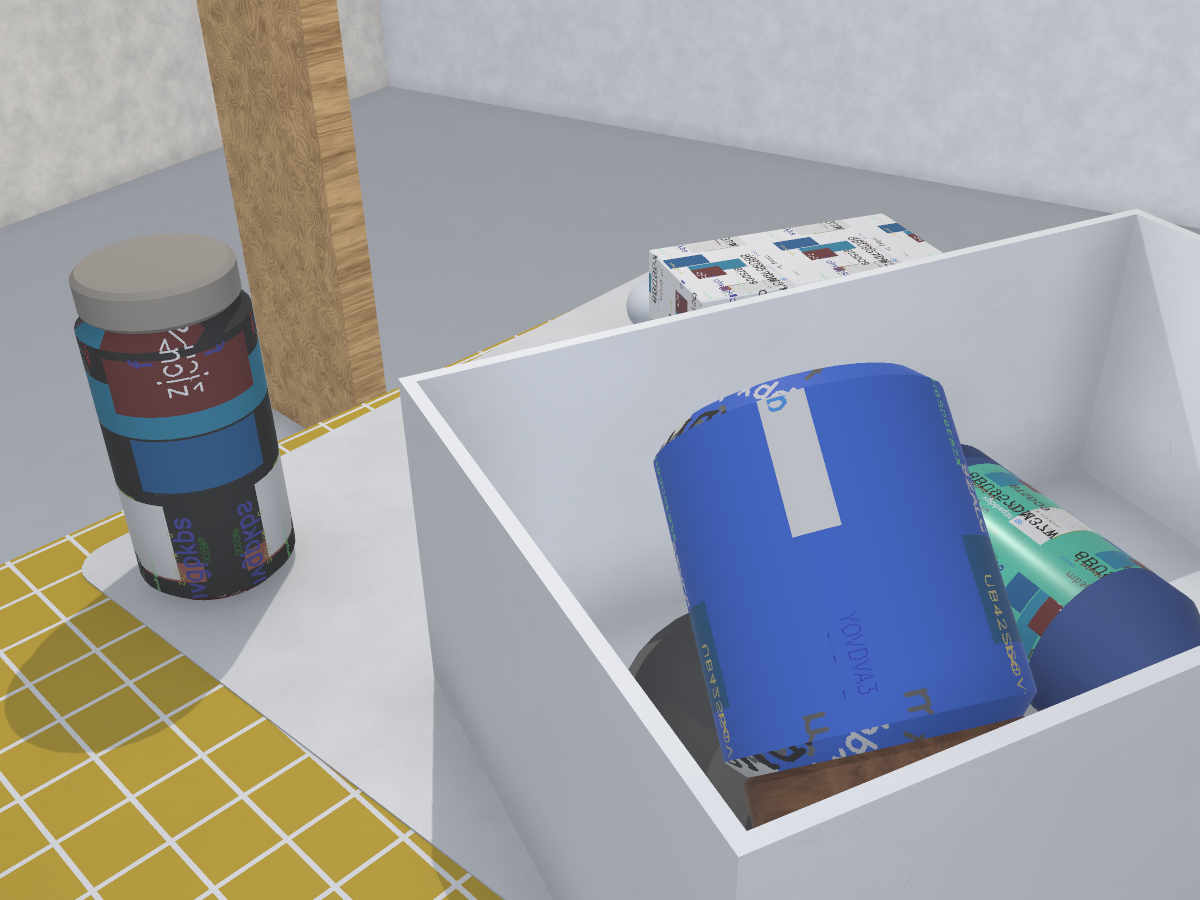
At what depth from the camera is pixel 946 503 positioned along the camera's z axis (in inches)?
12.30

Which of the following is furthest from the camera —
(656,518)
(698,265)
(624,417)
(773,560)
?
(698,265)

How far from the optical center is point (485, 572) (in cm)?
33.3

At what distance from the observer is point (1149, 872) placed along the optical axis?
11.66 inches

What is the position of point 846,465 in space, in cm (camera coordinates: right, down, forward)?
(6.2, 0.4, 30.7)

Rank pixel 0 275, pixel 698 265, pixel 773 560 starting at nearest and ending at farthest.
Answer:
pixel 773 560 < pixel 698 265 < pixel 0 275

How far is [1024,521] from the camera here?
40.5 cm

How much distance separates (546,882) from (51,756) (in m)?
0.176

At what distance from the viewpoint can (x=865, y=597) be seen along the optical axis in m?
0.298

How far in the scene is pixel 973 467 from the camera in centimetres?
43.2

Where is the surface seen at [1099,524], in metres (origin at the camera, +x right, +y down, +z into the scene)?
(0.204, 0.030, 0.500)

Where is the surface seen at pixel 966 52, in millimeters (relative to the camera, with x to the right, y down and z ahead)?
(924, -1002, 3090)

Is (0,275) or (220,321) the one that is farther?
(0,275)

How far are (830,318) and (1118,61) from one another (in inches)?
112.88

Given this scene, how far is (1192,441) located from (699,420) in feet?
0.830

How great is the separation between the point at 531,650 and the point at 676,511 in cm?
5.7

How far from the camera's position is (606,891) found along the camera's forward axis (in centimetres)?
30.1

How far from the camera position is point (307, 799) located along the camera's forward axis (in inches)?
15.30

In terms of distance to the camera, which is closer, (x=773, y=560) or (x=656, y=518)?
(x=773, y=560)

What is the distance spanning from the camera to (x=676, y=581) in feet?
1.508

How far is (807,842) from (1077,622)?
7.20 inches

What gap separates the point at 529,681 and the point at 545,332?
1.210 feet

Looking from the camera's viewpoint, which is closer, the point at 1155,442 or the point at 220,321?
the point at 220,321
